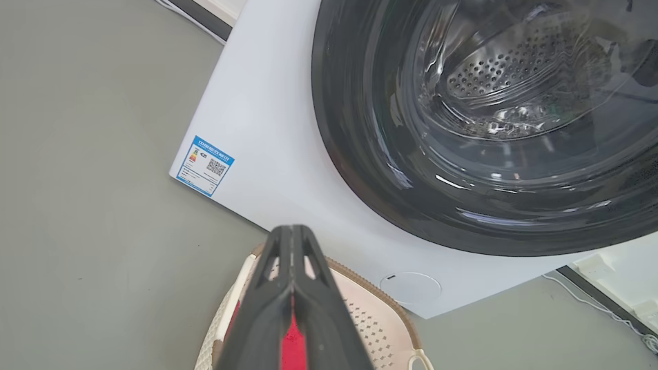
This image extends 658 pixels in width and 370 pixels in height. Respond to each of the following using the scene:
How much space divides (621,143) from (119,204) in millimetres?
753

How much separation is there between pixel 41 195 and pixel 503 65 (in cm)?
69.8

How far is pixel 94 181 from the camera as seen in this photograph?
0.559m

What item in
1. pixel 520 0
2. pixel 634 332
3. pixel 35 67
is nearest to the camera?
pixel 520 0

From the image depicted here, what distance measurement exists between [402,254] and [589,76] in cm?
38.3

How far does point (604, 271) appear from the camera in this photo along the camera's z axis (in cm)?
137.2

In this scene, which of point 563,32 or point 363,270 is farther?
point 363,270

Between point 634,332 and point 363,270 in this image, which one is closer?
point 363,270

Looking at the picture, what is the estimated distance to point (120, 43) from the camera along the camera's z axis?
817 millimetres

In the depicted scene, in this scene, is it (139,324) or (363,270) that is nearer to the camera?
(139,324)

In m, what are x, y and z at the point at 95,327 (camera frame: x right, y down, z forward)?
(-0.325, 0.198, 0.424)

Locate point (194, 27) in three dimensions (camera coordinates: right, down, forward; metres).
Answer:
(-0.428, -0.498, 1.061)

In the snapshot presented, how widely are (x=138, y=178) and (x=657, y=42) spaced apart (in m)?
0.769

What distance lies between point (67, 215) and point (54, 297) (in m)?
0.139

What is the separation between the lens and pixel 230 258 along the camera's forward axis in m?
0.618

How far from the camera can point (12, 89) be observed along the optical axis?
0.567 metres

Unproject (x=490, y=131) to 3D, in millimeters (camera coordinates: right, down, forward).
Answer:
(223, -74, 499)

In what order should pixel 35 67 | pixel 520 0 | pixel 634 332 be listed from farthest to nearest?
pixel 634 332 → pixel 35 67 → pixel 520 0

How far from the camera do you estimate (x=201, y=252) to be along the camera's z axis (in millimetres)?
594

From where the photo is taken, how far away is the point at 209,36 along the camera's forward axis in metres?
1.086

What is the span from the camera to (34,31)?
675mm

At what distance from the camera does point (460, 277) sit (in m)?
0.674

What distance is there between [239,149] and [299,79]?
167 millimetres
